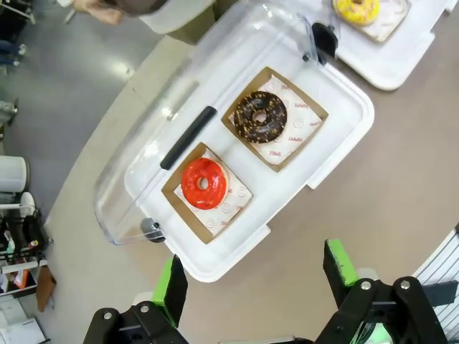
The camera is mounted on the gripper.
Query: Tell me how wide the cardboard box at 267,73 is. I need it in centimetres.
Result: about 14.9 cm
Query: Tell me how wide the red-glazed donut is. I need it in centimetres.
Result: about 8.8 cm
Query: How far into the scene is the cardboard box at 267,73, counting from the camera? I need it in centimetres.
Result: about 43.4 cm
Query: i need the depth for the red-glazed donut
I need it in centimetres.
Result: about 46.3 cm
